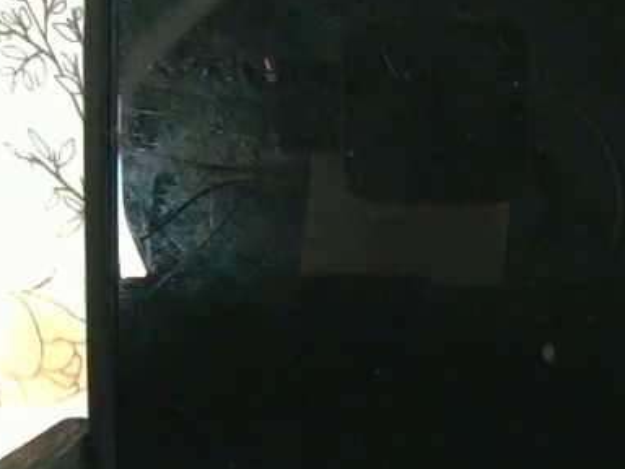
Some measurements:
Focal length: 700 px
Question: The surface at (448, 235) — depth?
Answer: roughly 8.4 centimeters

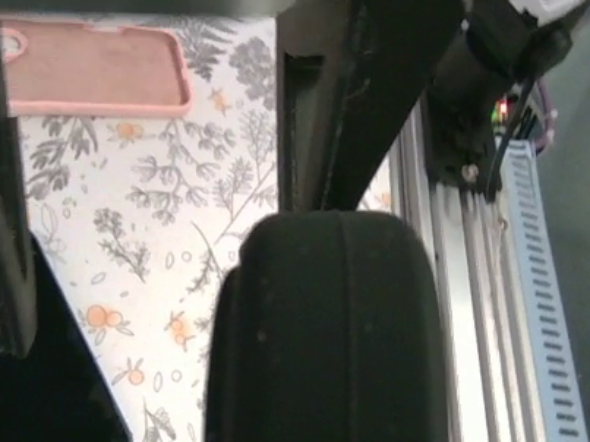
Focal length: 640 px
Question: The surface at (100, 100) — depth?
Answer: roughly 44.1 centimeters

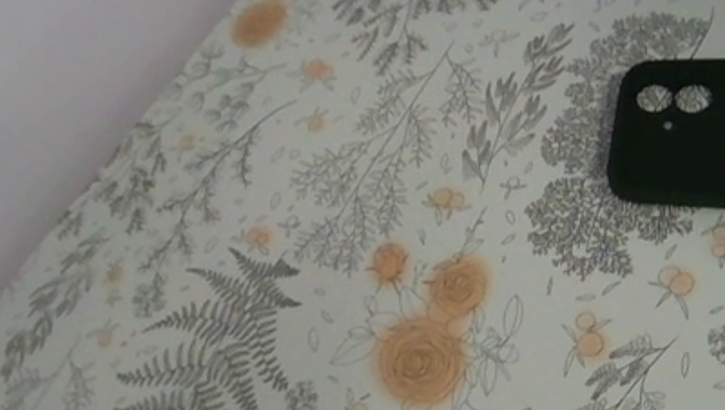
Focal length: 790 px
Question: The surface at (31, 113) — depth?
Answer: roughly 46.1 centimeters

